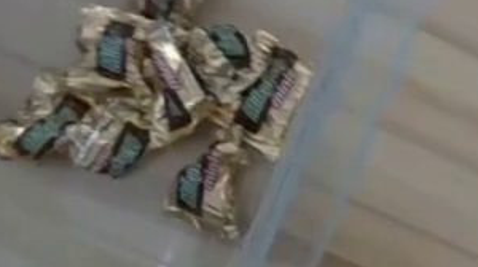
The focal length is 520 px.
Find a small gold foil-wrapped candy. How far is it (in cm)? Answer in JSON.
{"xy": [203, 194], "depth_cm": 25.1}
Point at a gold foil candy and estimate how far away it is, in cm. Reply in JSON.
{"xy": [179, 104], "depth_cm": 24.6}
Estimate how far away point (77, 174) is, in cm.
25.5
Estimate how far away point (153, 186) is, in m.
0.25
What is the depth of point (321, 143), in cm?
24.8
